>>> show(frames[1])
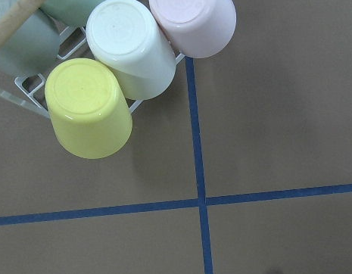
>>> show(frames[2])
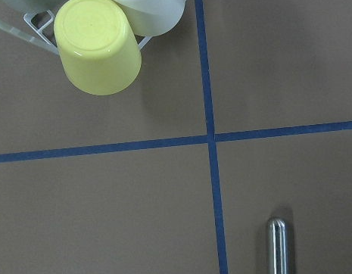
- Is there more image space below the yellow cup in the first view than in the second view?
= no
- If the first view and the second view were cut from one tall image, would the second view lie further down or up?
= down
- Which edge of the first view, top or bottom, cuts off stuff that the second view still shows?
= bottom
